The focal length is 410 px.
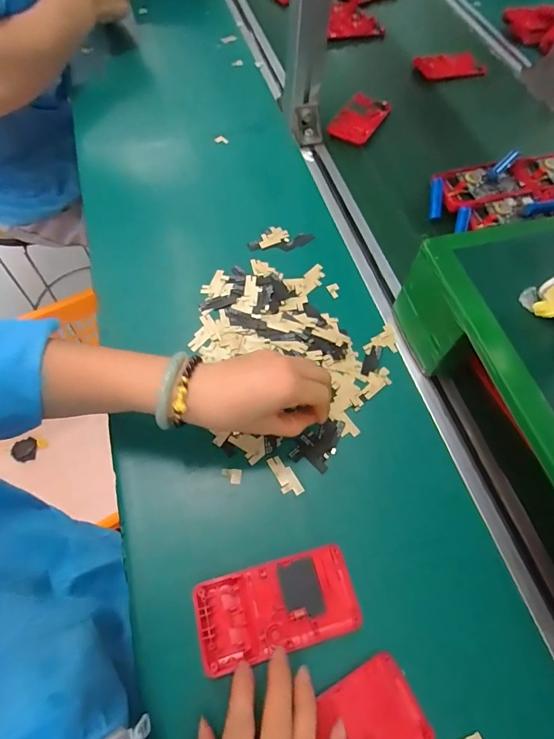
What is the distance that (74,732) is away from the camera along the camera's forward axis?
196 millimetres

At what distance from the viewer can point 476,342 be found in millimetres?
347

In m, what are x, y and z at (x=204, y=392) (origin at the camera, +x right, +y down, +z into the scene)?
(-0.054, 0.017, 0.309)

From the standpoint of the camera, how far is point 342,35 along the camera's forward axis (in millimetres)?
743

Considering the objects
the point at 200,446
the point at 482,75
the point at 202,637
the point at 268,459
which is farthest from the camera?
the point at 482,75

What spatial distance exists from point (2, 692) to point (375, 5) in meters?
1.09

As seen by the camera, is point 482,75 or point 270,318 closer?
point 270,318

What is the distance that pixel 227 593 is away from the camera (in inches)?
12.74

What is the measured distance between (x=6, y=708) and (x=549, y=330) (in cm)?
42.3

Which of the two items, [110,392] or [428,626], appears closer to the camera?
[110,392]

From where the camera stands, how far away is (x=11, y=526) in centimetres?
28.2

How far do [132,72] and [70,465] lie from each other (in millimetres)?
906

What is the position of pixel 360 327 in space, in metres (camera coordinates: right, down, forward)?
(0.091, -0.045, 0.448)

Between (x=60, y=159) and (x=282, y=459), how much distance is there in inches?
28.13

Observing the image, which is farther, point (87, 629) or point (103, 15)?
point (103, 15)

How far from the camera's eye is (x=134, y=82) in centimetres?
66.6

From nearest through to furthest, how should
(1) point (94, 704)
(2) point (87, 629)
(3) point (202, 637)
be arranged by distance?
1. (1) point (94, 704)
2. (2) point (87, 629)
3. (3) point (202, 637)

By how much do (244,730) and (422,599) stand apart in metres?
0.25

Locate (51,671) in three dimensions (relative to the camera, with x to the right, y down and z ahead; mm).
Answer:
(-115, 154, 210)

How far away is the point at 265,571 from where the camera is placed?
329 mm

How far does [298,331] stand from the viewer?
439 mm

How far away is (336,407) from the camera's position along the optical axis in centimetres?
40.4

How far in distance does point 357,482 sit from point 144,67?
2.383ft
